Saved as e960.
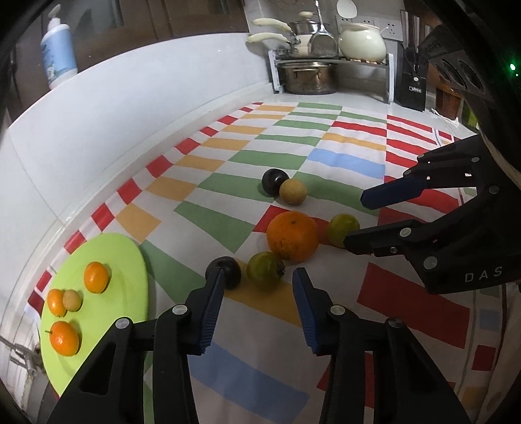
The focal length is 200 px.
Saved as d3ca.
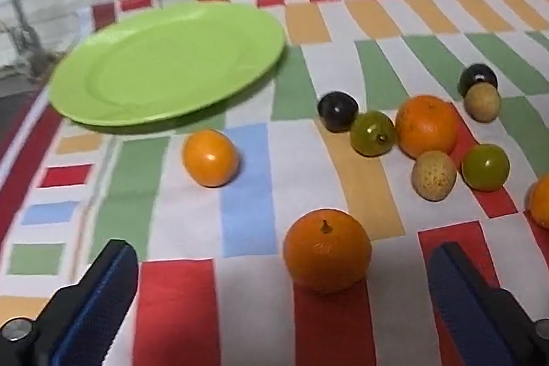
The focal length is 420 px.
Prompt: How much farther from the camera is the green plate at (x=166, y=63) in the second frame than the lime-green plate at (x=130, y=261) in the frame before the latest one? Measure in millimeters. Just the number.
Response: 198

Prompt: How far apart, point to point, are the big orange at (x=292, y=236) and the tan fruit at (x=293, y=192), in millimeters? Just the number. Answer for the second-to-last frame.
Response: 65

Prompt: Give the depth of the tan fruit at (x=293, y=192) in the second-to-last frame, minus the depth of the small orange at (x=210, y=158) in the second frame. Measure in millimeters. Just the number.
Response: -44

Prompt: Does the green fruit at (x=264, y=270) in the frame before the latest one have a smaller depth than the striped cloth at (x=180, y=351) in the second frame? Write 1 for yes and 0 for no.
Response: 1

